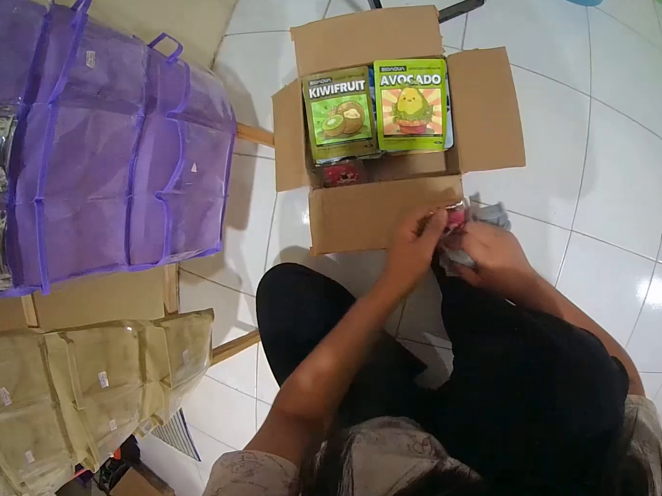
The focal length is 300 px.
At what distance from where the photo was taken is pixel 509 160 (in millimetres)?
345

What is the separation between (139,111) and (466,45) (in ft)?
2.202

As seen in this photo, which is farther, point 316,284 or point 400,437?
point 316,284

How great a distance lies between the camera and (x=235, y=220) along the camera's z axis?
63.5cm

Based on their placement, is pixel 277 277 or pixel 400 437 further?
pixel 277 277

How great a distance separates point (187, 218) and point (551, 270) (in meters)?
0.659

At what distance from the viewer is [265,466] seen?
0.726 ft

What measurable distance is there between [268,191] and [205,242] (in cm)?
19.7

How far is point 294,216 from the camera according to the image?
593 millimetres

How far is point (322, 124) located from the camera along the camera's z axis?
0.461 metres

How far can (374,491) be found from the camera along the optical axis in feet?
0.515

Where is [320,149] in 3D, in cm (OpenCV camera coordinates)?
(-2.0, -16.1, 47.4)

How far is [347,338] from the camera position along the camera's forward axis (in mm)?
340

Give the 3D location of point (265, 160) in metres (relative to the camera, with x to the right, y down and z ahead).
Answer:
(-0.139, -0.178, 0.590)

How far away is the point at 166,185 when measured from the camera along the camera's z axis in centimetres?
33.3

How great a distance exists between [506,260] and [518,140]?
171mm

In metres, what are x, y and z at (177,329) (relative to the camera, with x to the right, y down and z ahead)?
(-0.232, 0.119, 0.390)

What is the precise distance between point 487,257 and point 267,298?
34.6 centimetres

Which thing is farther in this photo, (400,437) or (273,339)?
(273,339)

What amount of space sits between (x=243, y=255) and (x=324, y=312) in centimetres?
25.8

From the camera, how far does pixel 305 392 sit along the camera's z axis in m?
0.337
